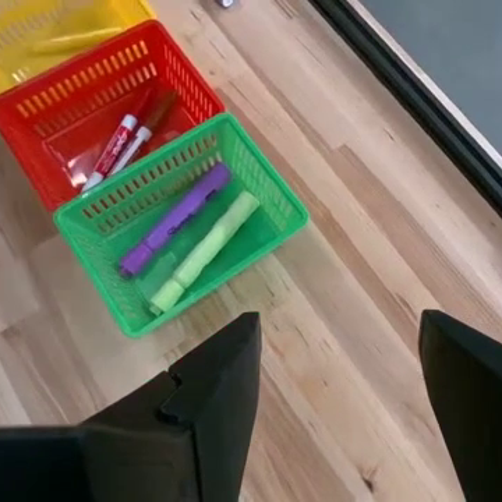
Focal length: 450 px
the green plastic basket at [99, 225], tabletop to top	5 cm
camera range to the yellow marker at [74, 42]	43 cm
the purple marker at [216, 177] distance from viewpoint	38 cm
